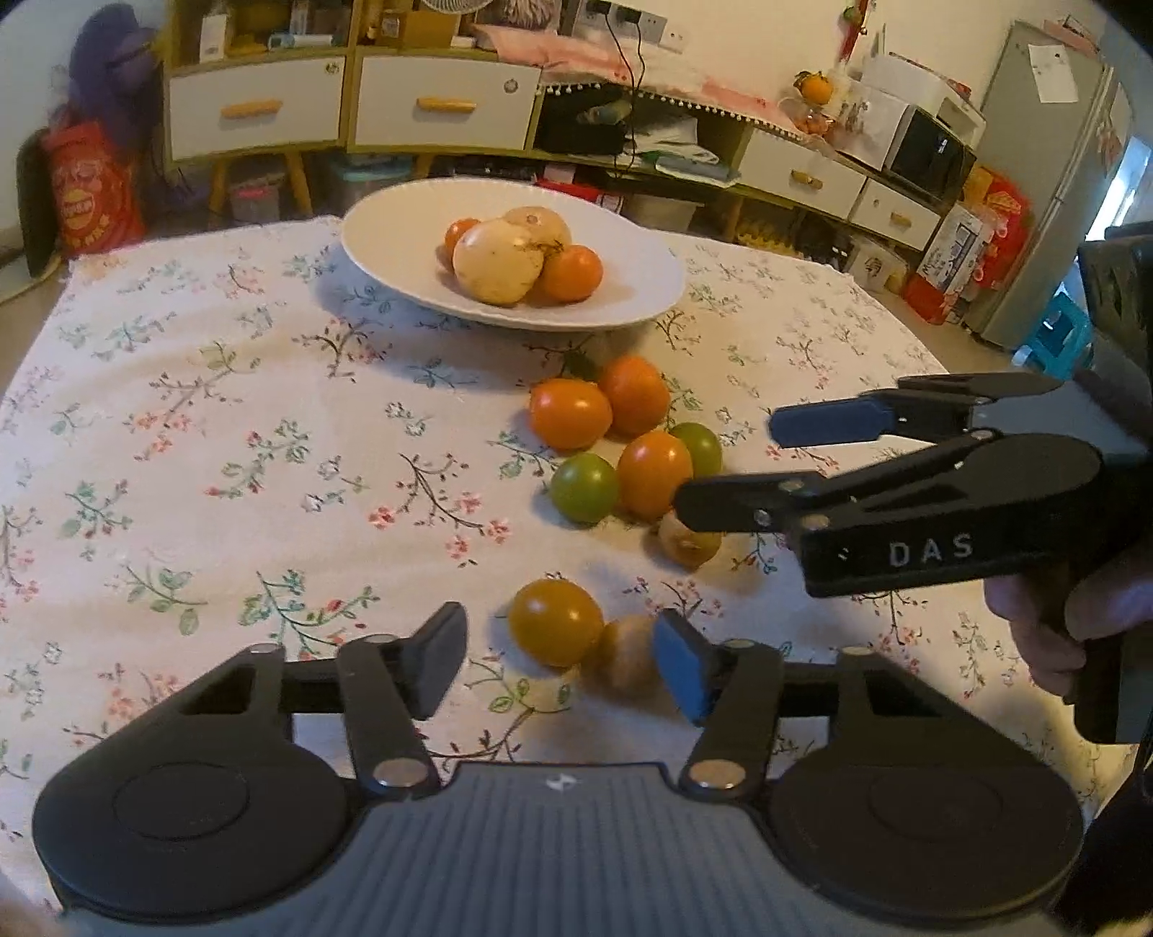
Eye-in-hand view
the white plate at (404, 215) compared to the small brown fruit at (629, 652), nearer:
the small brown fruit
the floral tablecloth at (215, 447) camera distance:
19.7 centimeters
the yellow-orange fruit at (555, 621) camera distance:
15.8 centimeters
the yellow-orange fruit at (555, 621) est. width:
3.1 centimeters
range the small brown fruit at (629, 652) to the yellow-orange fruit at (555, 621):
2.7 centimeters
